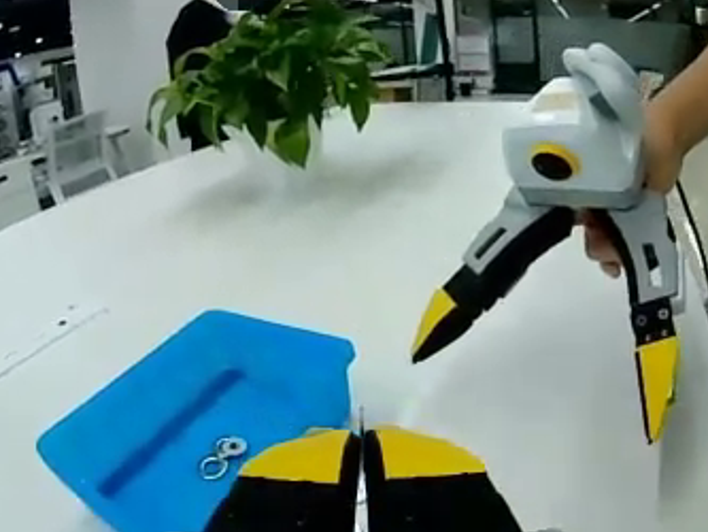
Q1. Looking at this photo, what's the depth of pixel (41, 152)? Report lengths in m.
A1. 2.301 m

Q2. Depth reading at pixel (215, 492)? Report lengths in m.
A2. 0.226 m

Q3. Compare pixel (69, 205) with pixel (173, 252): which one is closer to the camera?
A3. Pixel (173, 252)

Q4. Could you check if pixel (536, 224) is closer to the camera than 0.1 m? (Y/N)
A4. N

